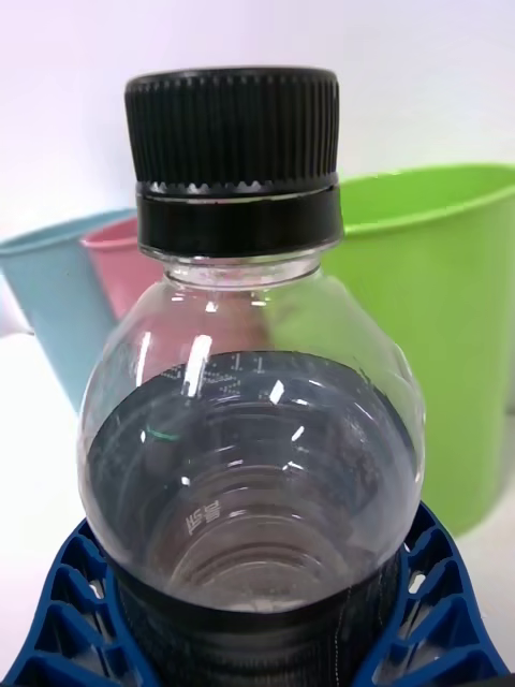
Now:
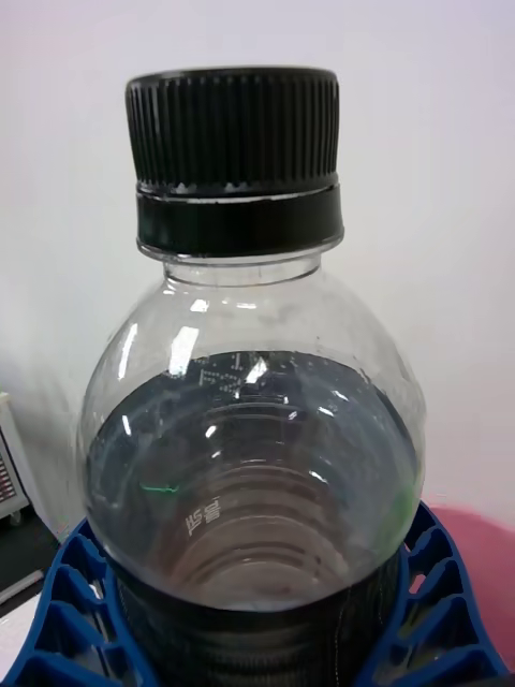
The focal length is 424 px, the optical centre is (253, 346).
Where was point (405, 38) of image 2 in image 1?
out of view
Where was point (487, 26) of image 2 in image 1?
out of view
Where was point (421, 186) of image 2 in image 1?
out of view
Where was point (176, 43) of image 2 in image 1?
out of view
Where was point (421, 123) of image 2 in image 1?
out of view
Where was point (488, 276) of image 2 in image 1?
out of view
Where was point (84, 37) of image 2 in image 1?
out of view
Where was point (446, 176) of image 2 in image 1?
out of view
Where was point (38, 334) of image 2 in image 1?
out of view
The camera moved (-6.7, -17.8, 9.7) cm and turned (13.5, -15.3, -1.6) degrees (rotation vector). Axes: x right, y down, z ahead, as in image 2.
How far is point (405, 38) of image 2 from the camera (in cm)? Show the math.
In image 1: out of view, so can't triangulate
Depth ≈ 26.0 cm
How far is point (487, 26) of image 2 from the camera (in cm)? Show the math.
In image 1: out of view, so can't triangulate
Depth ≈ 23.1 cm
